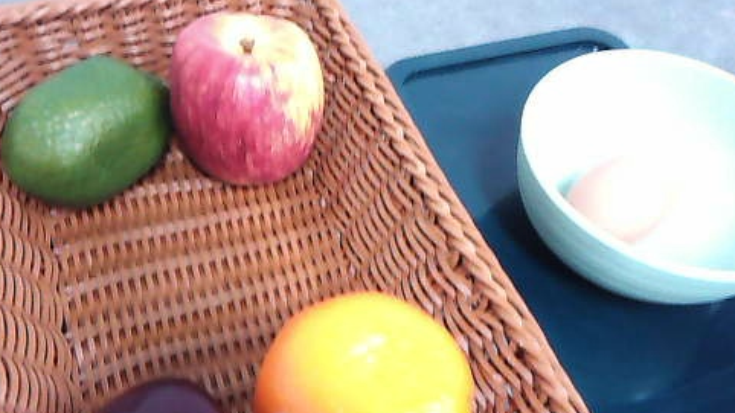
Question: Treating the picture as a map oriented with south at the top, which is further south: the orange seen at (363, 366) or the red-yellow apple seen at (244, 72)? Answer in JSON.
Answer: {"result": "the red-yellow apple"}

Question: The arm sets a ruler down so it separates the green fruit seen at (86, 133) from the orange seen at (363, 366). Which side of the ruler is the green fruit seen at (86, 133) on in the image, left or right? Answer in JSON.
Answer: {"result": "left"}

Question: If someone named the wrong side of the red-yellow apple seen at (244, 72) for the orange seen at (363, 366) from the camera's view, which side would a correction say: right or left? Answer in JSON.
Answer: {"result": "right"}

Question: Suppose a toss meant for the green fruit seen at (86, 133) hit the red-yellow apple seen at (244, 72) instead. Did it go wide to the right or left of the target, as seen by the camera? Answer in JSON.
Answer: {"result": "right"}

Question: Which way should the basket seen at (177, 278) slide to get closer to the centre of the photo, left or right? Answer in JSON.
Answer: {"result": "right"}

